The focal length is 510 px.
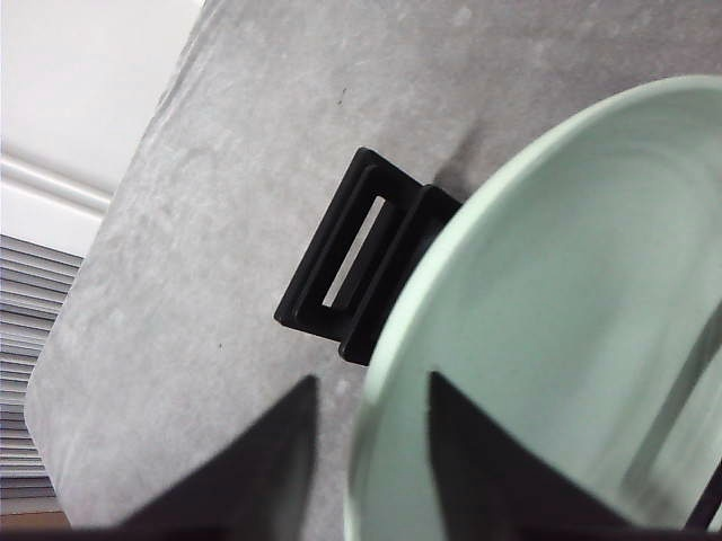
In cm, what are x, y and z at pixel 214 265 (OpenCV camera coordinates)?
(-15.0, -0.4, 49.2)

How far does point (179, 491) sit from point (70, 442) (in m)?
0.606

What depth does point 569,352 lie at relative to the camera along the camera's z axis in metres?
0.176

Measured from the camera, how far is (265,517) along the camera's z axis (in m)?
0.081

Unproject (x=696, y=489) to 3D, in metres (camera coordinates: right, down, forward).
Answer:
(0.133, 0.090, 0.207)

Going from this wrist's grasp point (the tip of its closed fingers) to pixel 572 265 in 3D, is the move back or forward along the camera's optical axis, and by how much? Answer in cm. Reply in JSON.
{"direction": "forward", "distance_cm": 3.9}

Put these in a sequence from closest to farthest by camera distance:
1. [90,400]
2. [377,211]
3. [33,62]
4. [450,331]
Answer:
[450,331]
[377,211]
[90,400]
[33,62]

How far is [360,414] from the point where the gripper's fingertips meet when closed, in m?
0.009

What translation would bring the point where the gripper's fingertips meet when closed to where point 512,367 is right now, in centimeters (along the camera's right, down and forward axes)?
(4.4, 0.2, 3.9)

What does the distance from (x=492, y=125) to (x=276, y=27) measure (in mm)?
314

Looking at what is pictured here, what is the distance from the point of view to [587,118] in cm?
11.8

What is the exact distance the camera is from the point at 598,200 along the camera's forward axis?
0.155 metres

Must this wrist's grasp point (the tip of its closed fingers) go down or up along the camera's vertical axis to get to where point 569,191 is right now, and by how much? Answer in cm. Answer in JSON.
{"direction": "up", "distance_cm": 5.2}

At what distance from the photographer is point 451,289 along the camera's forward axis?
12.9 centimetres

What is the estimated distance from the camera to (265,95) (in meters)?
0.520

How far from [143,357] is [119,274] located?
13.5 cm

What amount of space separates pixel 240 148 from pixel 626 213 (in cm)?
43.0

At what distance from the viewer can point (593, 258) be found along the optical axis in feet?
0.544

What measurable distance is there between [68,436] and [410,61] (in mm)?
544

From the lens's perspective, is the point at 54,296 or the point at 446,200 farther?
the point at 54,296

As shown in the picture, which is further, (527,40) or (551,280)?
(527,40)

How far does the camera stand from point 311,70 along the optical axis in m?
0.482

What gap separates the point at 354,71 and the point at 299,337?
234 mm

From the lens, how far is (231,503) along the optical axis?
0.072 metres

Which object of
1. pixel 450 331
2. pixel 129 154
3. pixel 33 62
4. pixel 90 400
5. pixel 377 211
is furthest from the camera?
pixel 129 154

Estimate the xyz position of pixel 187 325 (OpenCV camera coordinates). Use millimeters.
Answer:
(-177, 54, 494)
